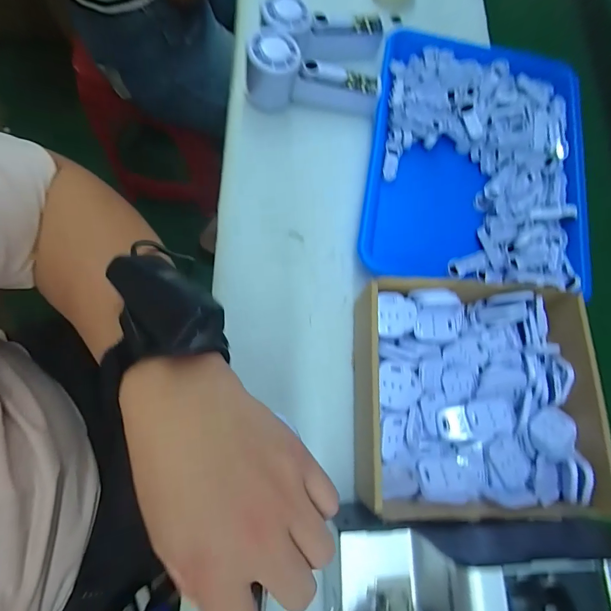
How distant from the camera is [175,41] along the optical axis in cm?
63.4

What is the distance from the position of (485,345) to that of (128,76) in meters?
0.74

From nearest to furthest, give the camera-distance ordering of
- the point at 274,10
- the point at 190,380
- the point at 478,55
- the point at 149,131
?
the point at 190,380 < the point at 274,10 < the point at 478,55 < the point at 149,131

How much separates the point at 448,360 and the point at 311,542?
217 mm

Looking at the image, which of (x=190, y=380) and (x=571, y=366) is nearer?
(x=190, y=380)

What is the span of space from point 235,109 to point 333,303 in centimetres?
26.5

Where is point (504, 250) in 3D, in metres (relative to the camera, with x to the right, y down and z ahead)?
(0.215, -0.059, 0.385)

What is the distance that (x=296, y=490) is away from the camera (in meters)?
0.19

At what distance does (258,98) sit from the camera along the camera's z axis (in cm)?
42.5

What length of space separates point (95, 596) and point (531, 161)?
63.3 centimetres

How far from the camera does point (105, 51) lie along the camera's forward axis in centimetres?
62.0

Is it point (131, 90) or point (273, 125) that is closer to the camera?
point (273, 125)

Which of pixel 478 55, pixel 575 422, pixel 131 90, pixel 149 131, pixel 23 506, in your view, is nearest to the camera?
pixel 23 506

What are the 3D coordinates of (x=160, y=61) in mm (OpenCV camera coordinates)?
(-265, -446, 651)

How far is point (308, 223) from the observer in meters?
0.39

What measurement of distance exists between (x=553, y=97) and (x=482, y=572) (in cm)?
53.8

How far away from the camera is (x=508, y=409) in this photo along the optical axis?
1.051 feet

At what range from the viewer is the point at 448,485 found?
0.29 m

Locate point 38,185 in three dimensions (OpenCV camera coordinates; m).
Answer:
(-0.184, -0.083, 0.246)

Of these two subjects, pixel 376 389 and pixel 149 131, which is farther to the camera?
pixel 149 131

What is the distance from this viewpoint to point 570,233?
0.40 meters

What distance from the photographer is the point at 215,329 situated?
189 mm

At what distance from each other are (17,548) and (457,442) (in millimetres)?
346
